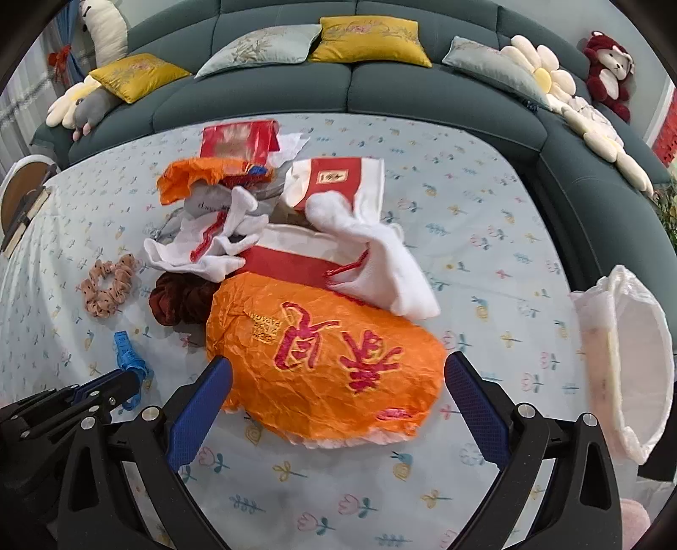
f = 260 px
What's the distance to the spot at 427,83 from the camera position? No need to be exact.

around 23 inches

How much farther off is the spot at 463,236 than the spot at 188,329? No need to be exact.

around 2 inches

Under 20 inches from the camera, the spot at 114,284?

yes

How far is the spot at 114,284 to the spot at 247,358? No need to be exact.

around 7 inches

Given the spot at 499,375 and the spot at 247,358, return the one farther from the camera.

the spot at 499,375

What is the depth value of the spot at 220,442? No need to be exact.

around 5 inches

